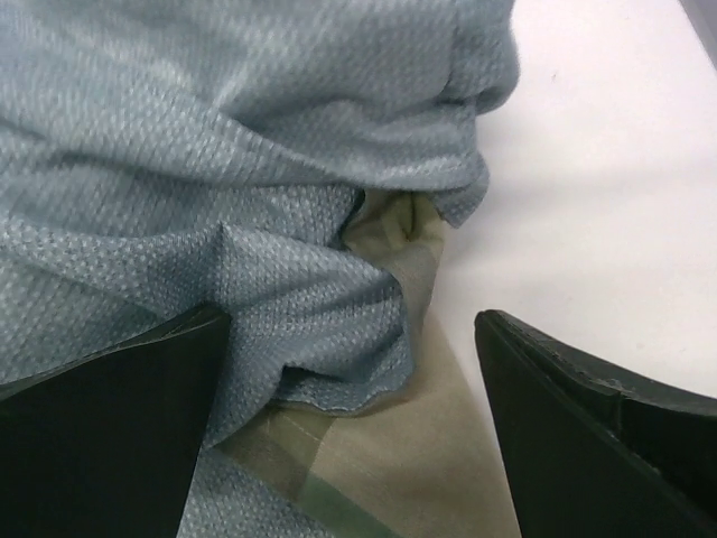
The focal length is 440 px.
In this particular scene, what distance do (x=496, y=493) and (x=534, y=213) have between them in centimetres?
12.8

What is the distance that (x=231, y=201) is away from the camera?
12.0cm

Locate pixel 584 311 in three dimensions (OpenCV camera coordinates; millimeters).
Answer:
(102, 20, 193)

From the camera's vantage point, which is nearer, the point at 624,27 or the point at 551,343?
the point at 551,343

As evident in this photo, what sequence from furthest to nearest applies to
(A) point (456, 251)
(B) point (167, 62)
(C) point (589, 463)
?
(A) point (456, 251) > (B) point (167, 62) > (C) point (589, 463)

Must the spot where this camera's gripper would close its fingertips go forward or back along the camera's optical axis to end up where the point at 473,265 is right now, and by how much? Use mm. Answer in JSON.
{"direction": "forward", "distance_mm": 47}

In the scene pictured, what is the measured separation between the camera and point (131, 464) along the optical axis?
0.286ft

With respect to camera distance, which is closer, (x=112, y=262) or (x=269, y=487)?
(x=112, y=262)

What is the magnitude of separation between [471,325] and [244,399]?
0.334 ft

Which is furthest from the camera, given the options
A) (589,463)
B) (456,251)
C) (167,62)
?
(456,251)

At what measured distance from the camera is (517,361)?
0.110 meters

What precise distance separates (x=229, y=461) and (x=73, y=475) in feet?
0.247

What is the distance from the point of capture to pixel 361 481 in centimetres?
13.7

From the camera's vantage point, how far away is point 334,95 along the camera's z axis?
0.111 m

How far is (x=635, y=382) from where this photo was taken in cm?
8.1

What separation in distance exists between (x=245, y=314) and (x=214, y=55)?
0.236 feet

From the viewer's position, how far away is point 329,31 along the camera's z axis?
0.101m

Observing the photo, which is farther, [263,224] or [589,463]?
[263,224]

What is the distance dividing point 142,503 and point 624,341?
0.193 m

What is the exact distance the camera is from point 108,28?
0.105 meters

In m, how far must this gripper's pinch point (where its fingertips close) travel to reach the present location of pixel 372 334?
0.014

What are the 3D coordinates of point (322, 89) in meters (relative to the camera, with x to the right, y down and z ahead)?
(-0.009, -0.045, 0.108)

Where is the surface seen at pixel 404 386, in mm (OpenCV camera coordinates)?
(16, 40, 146)

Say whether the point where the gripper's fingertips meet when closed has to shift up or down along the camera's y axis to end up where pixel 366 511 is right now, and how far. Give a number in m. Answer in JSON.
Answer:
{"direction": "down", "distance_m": 0.059}

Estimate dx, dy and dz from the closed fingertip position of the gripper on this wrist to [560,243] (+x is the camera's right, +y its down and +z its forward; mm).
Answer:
(99, -30, 55)

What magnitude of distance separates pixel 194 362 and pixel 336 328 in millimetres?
43

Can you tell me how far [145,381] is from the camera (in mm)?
93
